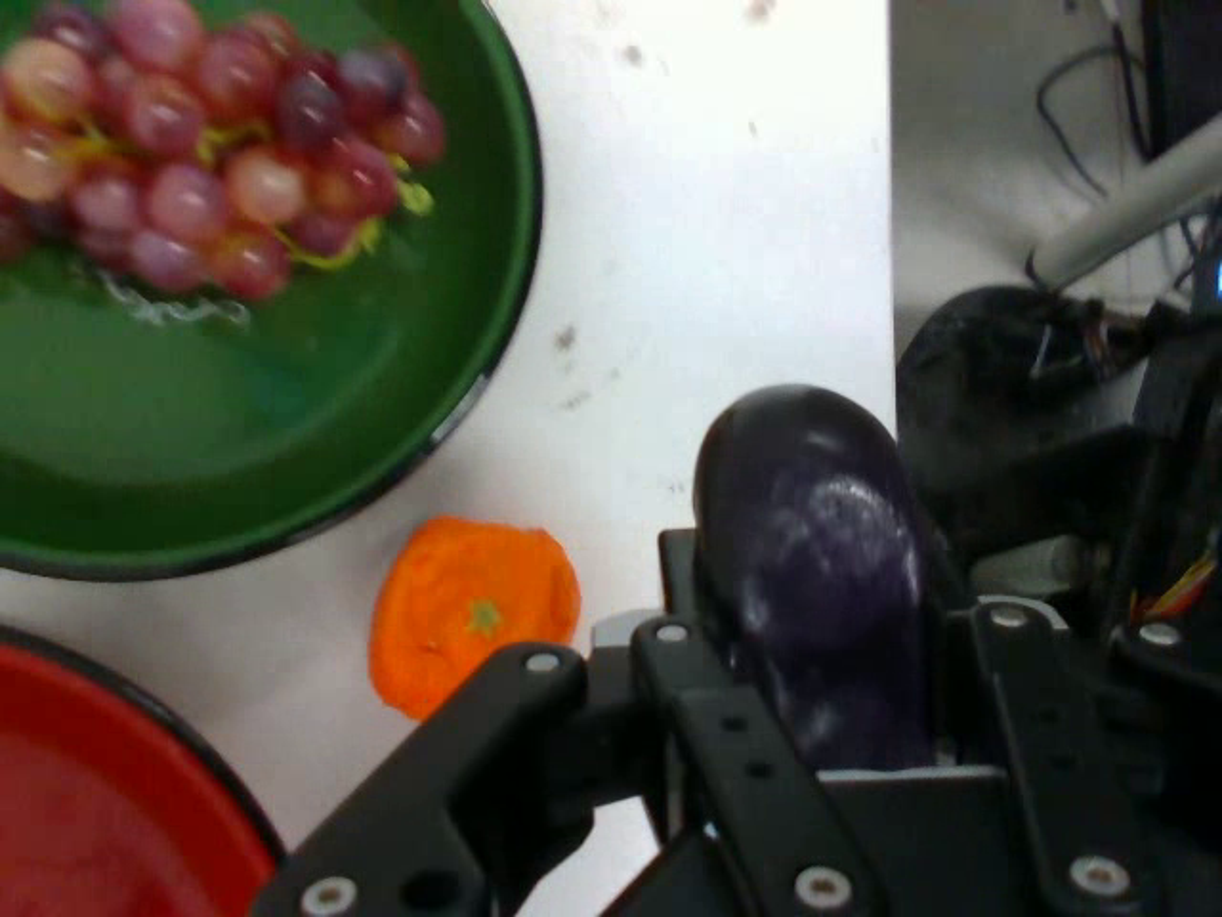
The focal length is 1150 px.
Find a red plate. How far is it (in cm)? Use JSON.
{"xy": [125, 816], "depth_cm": 31.1}
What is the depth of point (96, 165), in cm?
30.7
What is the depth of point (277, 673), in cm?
33.1
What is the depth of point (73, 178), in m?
0.31
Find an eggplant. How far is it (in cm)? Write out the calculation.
Location: (808, 520)
Edges: (709, 584), (921, 573)
Size in pixels = sqrt((921 - 709)**2 + (584 - 573)**2) = 212 px
True size ~ 2.9 cm
Depth = focal length * true size / size in pixels = 1150 * 2.9 / 212 = 15.7 cm
